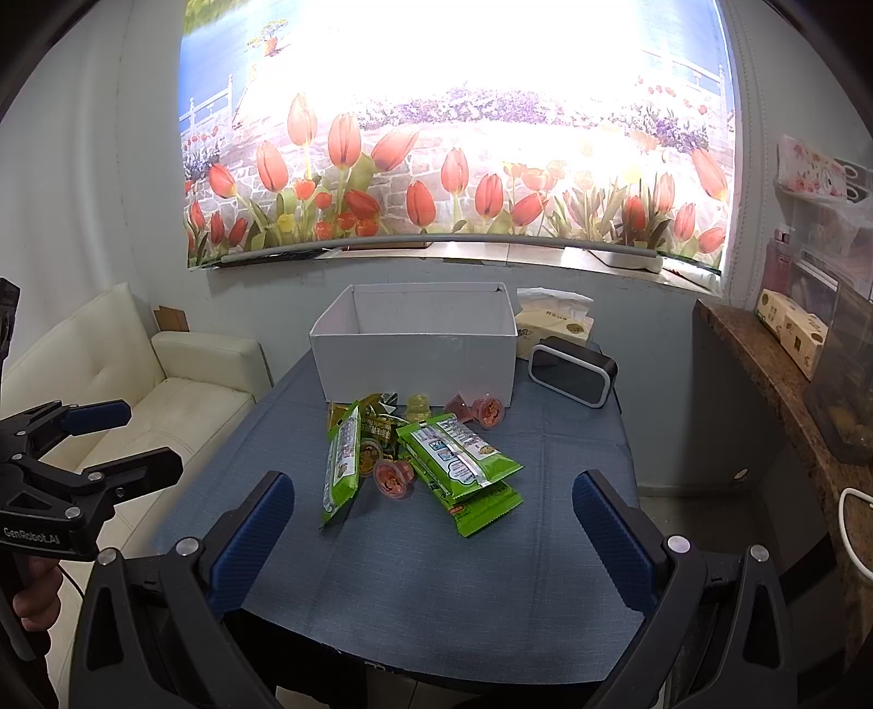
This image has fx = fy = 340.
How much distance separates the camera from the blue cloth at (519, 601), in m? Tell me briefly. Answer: 0.253m or so.
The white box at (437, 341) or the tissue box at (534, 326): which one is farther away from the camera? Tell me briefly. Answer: The tissue box sits farther back.
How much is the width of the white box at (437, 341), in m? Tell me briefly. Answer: Something like 0.280m.
